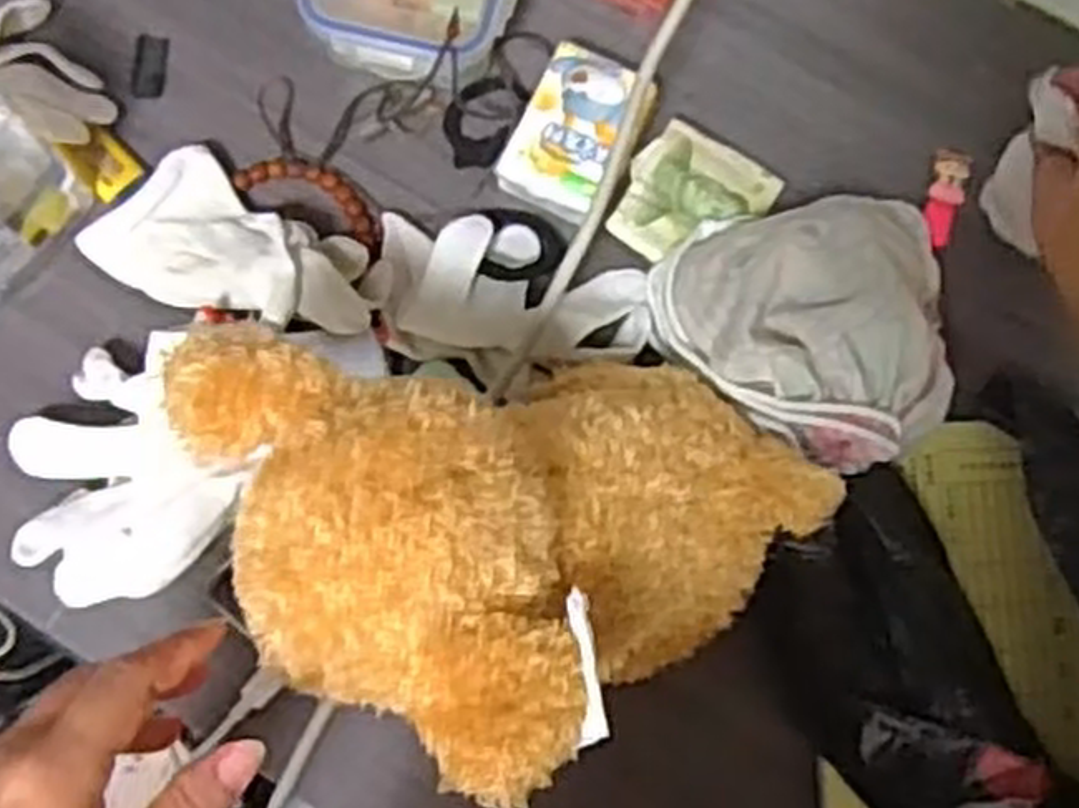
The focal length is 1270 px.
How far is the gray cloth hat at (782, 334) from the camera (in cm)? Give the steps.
Opposite edges: (652, 340), (944, 340)
Physical span ≈ 12.9 cm
Span in pixels = 944 - 652 = 292 px
Depth = focal length · physical span / span in pixels = 1270 · 12.9 / 292 = 56.1 cm
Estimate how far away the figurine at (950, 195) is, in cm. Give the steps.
Opposite edges: (956, 152), (933, 250)
Physical span ≈ 4.8 cm
Span in pixels = √((956 - 933)² + (250 - 152)²) = 101 px
Depth = focal length · physical span / span in pixels = 1270 · 4.8 / 101 = 60.4 cm
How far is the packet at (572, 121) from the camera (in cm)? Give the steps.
Opposite edges: (603, 55), (533, 205)
Physical span ≈ 7.8 cm
Span in pixels = √((603 - 533)² + (205 - 55)²) = 166 px
Depth = focal length · physical span / span in pixels = 1270 · 7.8 / 166 = 59.7 cm
